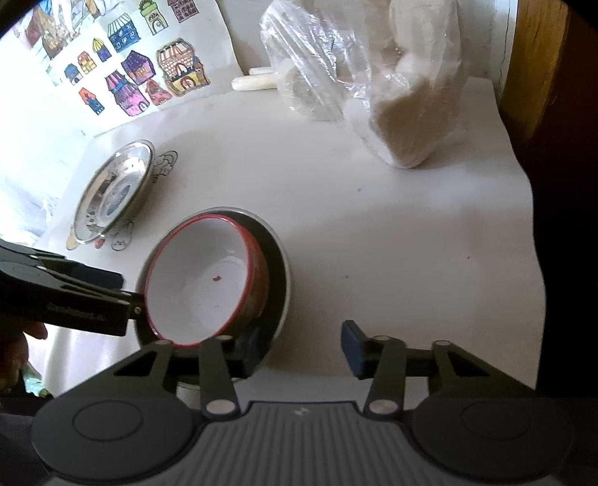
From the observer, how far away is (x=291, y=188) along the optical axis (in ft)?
0.801

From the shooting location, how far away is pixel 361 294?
0.623 feet

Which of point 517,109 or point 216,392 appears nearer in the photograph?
point 216,392

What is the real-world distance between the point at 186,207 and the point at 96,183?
0.204 metres

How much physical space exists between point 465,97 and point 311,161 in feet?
0.676

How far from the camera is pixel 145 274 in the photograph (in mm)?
169

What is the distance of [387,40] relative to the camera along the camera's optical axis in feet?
0.498

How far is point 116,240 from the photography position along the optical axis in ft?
0.940

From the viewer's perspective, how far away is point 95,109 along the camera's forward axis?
378 mm

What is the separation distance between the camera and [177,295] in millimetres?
163

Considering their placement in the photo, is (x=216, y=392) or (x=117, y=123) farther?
(x=117, y=123)

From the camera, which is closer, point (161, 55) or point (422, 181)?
point (422, 181)

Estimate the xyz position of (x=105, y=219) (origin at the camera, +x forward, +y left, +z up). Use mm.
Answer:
(299, 268, 56)

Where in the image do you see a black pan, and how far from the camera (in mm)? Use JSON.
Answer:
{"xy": [279, 277], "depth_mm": 141}

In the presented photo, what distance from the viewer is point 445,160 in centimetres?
21.5

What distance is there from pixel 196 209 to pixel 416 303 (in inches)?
8.81

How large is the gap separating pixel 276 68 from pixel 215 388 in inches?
11.57

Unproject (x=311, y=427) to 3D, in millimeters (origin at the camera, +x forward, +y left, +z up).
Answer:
(50, -1, -34)
